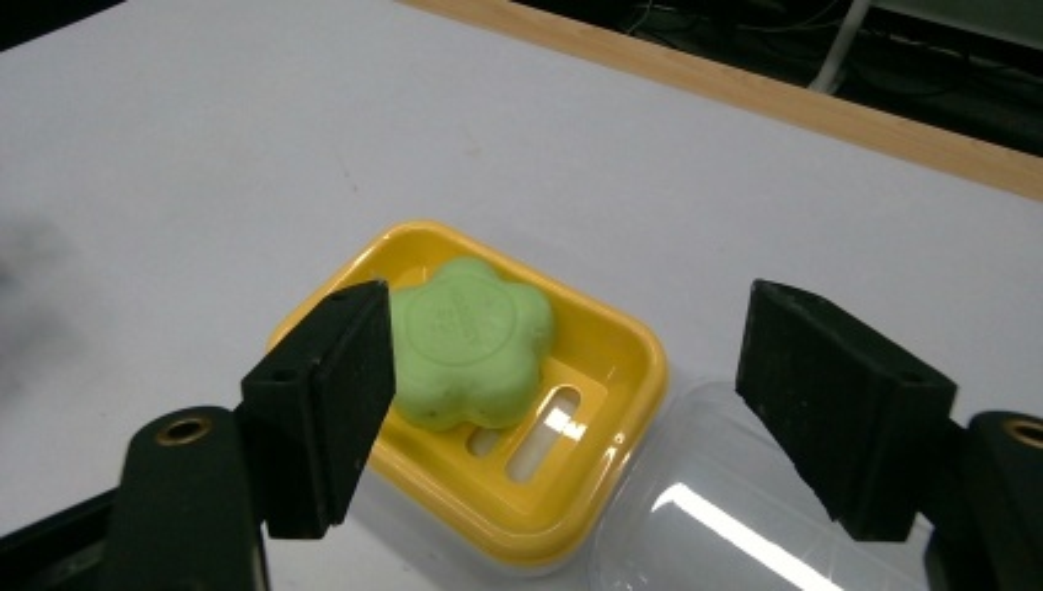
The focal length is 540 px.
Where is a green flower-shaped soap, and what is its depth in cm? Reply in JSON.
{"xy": [468, 338], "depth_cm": 17.9}
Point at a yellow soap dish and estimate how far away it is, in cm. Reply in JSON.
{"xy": [616, 358], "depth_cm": 20.1}
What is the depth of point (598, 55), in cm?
38.0
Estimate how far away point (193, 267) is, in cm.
26.3
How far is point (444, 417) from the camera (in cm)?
17.6
